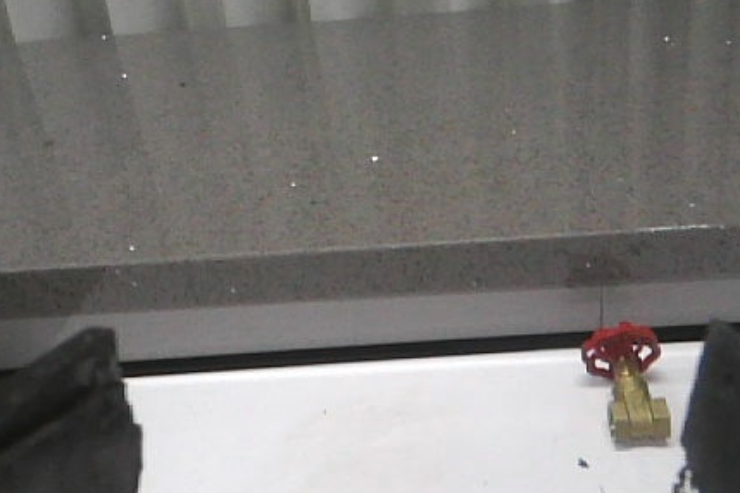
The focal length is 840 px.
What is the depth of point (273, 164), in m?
0.711
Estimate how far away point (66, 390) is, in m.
0.096
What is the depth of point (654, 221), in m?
0.568
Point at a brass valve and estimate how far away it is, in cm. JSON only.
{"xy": [620, 352], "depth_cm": 55.1}
